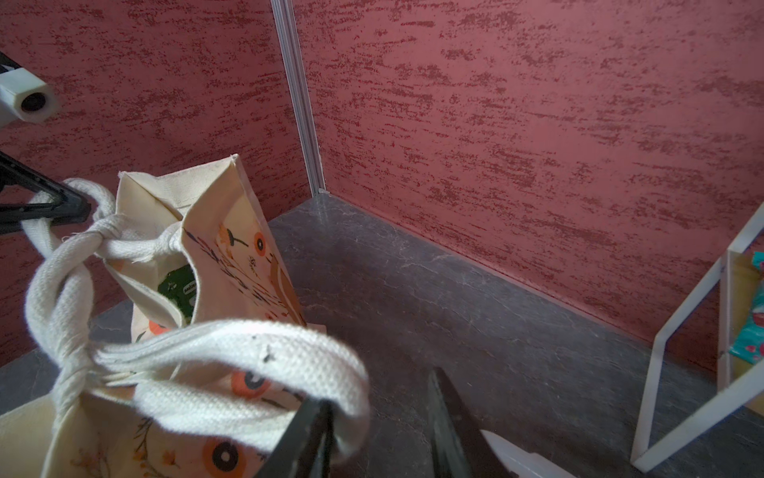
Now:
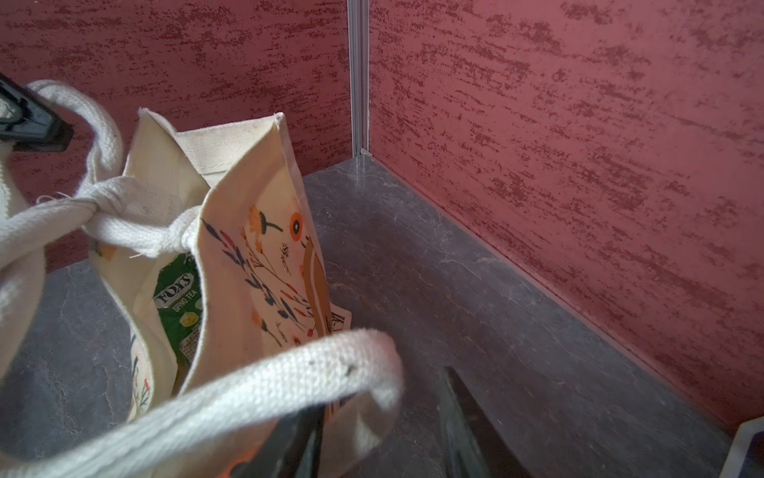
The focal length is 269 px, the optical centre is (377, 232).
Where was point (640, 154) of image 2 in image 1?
[521, 144]
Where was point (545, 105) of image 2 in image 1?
[450, 122]
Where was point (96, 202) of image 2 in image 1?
[100, 232]
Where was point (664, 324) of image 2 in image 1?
[580, 271]
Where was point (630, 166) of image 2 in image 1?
[518, 154]
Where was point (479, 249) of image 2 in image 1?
[433, 250]
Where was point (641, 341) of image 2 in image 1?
[572, 292]
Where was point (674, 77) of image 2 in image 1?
[523, 87]
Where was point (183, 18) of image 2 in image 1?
[141, 102]
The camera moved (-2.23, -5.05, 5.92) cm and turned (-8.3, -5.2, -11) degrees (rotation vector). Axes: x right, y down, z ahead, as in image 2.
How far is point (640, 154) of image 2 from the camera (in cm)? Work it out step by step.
Match in image 1: (521, 144)
Lens distortion: small
Corrected for the turn = (521, 144) rotated by (8.3, 5.2, 11) degrees = (583, 128)
Shift in x = 583 - 640 = -57 px
Pixels from centre = 583 - 377 = 206 px
Depth = (focal length × move right - pixels from centre × move ahead) / shift = (269 × (-2.23) - 206 × 5.92) / (-57) = (-599.87 - 1219.52) / (-57) = -1819.39 / (-57) = 31.9 cm
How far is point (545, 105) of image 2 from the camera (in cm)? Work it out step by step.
Match in image 1: (450, 122)
Lens distortion: small, but non-square pixels can throw off triangulation
Depth by eye ≈ 36.8 cm
